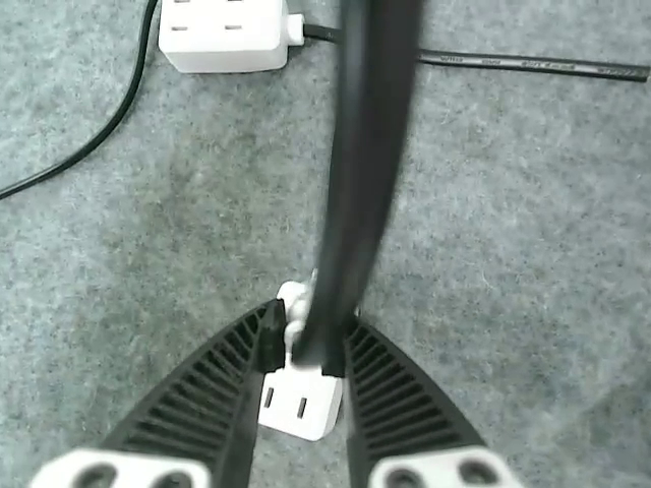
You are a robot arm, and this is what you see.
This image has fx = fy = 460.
the point at x=543, y=82 depth beyond the point at x=284, y=334 (meters) = 0.055
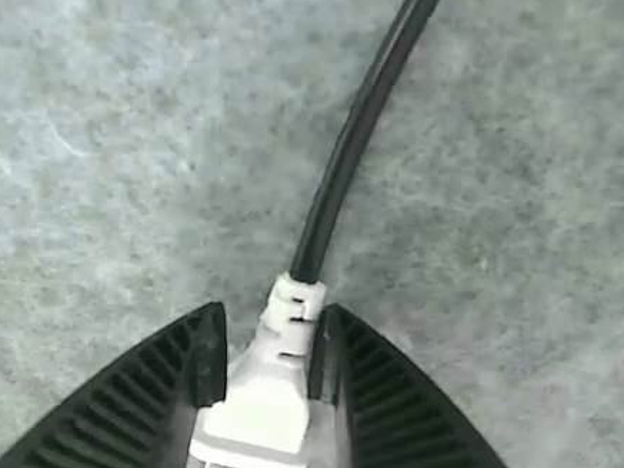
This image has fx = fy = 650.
the point at x=384, y=176 depth beyond the point at x=403, y=377 (meters) = 0.020
